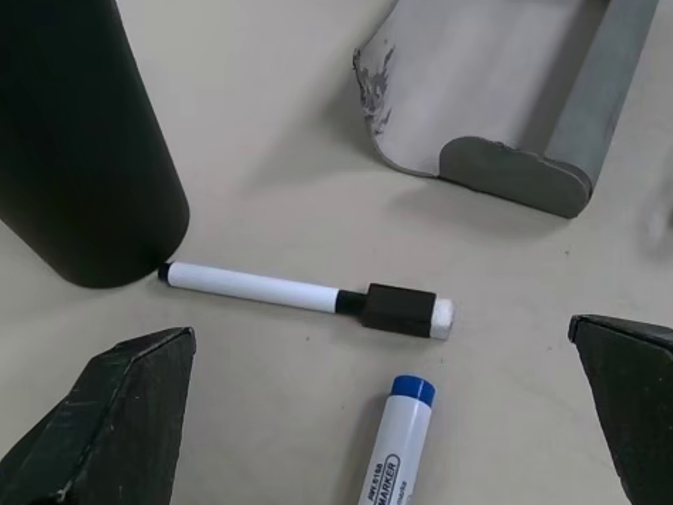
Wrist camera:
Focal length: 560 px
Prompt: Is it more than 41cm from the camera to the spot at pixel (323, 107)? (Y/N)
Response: N

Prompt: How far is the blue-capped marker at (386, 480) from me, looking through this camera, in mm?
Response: 146

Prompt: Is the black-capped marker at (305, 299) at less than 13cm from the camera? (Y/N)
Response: N

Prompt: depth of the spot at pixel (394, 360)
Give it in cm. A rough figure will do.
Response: 18

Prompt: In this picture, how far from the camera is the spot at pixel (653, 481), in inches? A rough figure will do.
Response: 3

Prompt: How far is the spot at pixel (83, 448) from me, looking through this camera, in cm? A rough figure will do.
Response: 6

